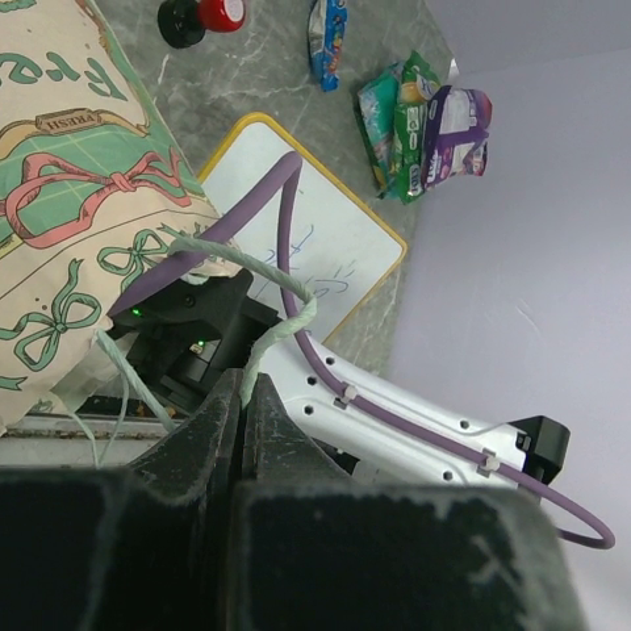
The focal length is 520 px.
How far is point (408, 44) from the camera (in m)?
0.820
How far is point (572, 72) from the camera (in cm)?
88.1
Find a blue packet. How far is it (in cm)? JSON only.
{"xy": [327, 20], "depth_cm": 60.4}
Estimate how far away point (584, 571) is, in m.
0.725
